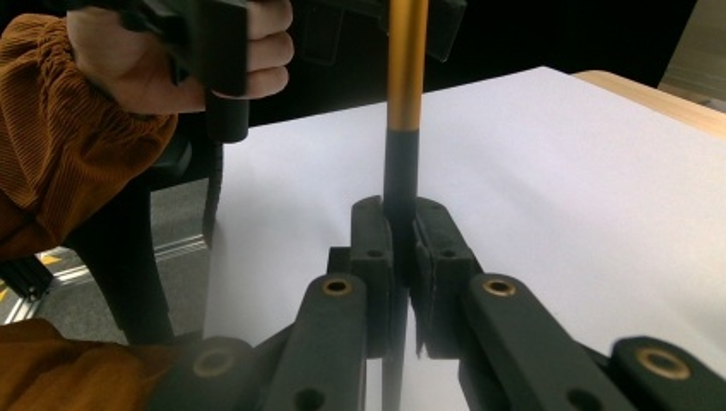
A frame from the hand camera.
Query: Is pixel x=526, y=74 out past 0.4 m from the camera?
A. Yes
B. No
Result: A.
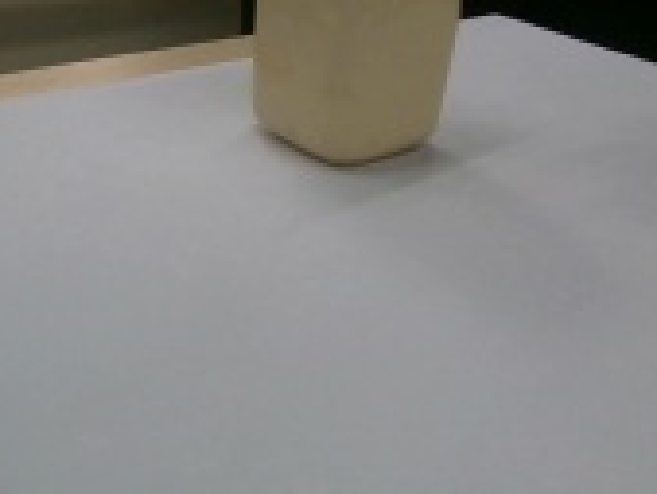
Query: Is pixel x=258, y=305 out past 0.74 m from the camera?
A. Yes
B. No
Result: B.
